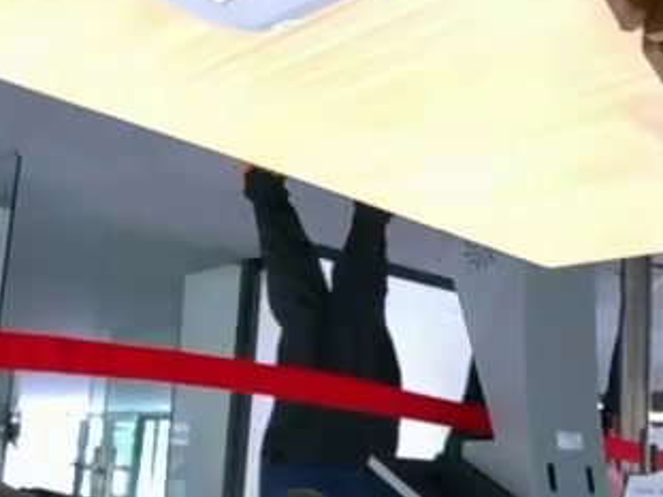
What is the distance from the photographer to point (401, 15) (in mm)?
385

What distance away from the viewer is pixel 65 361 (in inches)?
47.49

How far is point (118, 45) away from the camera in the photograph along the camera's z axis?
1.456 ft

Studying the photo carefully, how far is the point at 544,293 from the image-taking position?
5.068 ft

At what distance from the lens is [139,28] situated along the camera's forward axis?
0.425m

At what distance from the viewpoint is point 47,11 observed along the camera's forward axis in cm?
42.1

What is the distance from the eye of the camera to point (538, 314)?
152.5 centimetres
